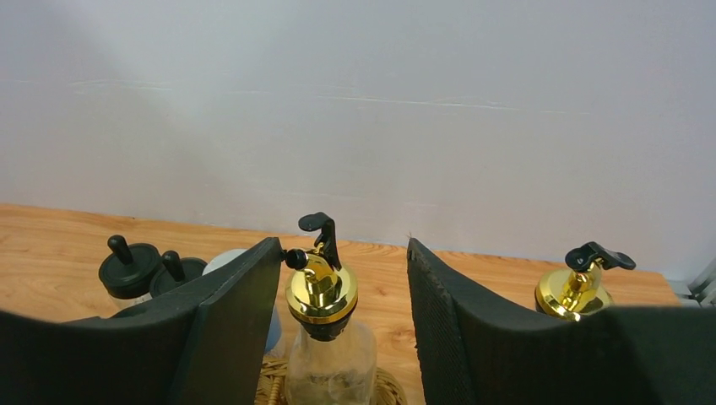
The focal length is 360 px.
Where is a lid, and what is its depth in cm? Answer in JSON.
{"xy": [130, 266], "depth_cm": 39.0}
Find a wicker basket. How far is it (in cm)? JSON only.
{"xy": [267, 386], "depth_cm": 36.3}
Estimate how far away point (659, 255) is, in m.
0.50
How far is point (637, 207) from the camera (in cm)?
45.9
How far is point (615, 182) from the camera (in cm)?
44.2
